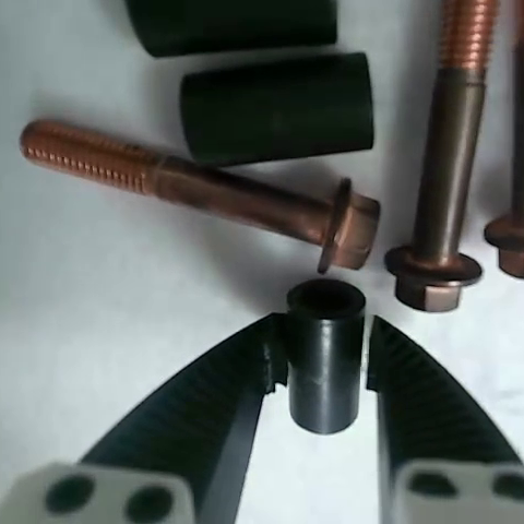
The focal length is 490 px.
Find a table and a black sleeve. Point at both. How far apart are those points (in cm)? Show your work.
Table: pixel (69, 307), depth ≈ 12.6 cm
Black sleeve: pixel (326, 377), depth ≈ 11.3 cm
Offset across the image ≈ 6.7 cm
Depth offset = 12.6 - 11.3 = 1.3 cm
Straight-line distance = sqrt(offset across the image^2 + depth offset^2) = sqrt(6.7^2 + 1.3^2) = 6.8 cm
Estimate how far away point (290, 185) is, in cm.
10.9
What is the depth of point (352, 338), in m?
0.111
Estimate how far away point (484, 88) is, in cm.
9.2
